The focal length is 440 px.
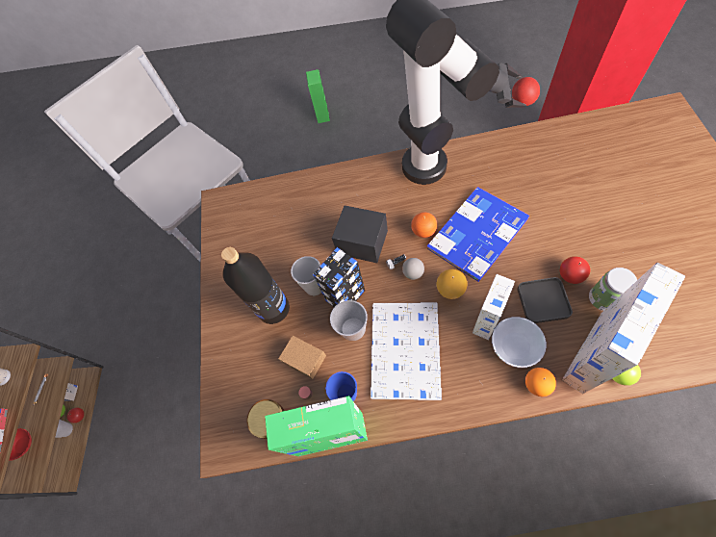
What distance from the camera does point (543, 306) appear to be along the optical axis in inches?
42.15

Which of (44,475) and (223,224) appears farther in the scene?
(44,475)

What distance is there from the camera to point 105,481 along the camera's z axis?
5.887 ft

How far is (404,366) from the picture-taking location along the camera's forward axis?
1040mm

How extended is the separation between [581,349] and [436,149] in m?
0.61

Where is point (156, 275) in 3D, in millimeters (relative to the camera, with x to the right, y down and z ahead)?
(-1018, 38, 2206)

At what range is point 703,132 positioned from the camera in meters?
1.24

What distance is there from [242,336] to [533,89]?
1053mm

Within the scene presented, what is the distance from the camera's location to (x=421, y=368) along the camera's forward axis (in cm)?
103.3

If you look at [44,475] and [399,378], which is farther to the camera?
[44,475]

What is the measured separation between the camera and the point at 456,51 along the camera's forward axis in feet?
3.12

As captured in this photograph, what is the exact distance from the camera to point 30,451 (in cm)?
168.2

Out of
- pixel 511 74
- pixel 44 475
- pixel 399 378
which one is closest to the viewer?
pixel 399 378

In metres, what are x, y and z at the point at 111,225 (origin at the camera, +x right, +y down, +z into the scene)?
(-1.345, -0.232, 2.382)

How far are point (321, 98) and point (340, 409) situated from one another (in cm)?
198.1

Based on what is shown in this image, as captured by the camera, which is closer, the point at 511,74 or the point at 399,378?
the point at 399,378

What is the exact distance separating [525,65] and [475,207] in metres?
1.80

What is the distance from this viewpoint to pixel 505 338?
104.6 centimetres

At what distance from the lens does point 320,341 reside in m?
1.10

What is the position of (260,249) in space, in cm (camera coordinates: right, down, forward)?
(-27.8, -5.3, 124.3)

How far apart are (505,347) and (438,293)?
0.690 feet

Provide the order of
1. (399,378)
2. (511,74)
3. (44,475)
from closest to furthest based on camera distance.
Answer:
(399,378) → (511,74) → (44,475)

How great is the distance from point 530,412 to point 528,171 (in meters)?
0.67
